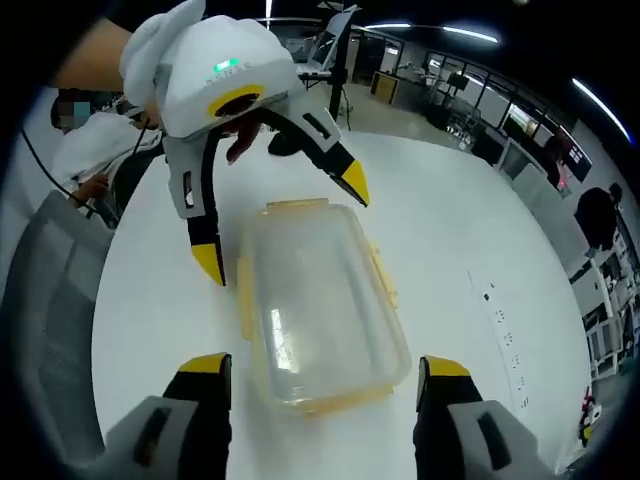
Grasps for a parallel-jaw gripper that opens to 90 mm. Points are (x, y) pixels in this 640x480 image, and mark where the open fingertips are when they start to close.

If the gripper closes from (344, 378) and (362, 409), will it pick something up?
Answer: Yes

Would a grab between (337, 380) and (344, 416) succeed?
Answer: Yes

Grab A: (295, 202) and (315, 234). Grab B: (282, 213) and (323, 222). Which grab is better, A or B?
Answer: A

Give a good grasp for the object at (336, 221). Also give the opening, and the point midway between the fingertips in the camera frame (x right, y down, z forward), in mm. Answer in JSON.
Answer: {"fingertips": [[223, 271], [277, 259]], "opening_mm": 60, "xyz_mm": [-75, 10, 214]}

